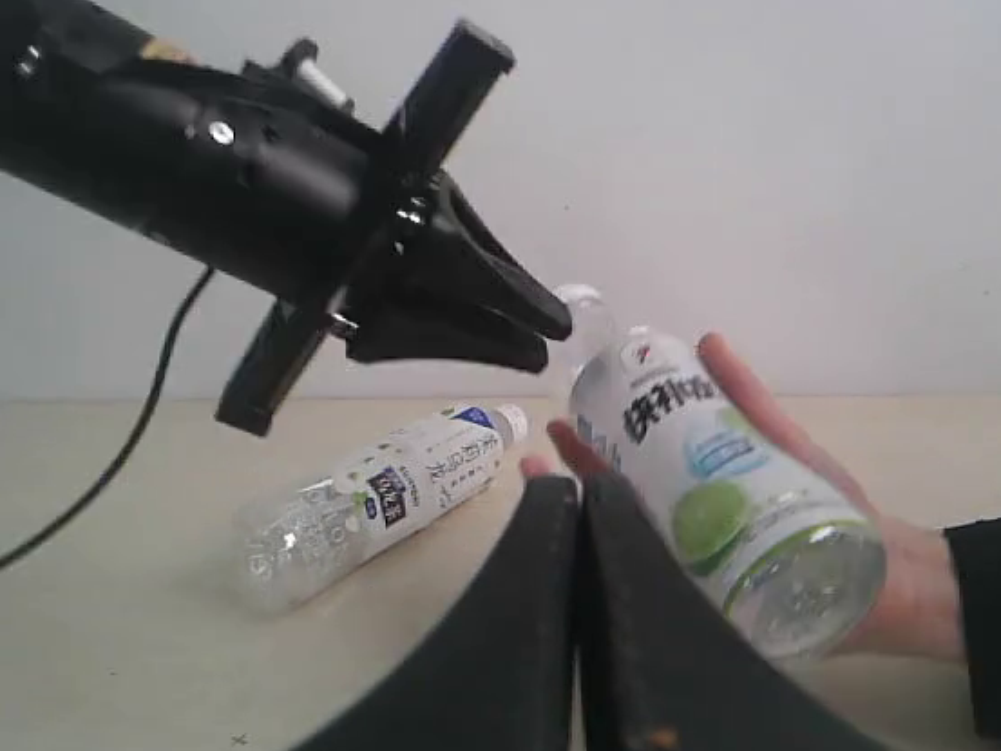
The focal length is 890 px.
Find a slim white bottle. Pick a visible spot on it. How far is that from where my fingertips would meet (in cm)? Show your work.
Where the fingertips would meet: pixel (585, 542), depth ~ 12.0 cm
Slim white bottle: pixel (301, 536), depth ~ 50.1 cm
Forward = object depth - fingertip depth = 50.1 - 12.0 = 38.1 cm
Right of the fingertips ~ -15.4 cm
Down from the fingertips ~ 10.3 cm
Straight-line distance = sqrt(forward**2 + right**2 + down**2) = sqrt(38.1**2 + (-15.4)**2 + 10.3**2) = 42.4 cm
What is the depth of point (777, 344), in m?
0.697
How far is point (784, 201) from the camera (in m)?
0.655
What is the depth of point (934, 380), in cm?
67.5
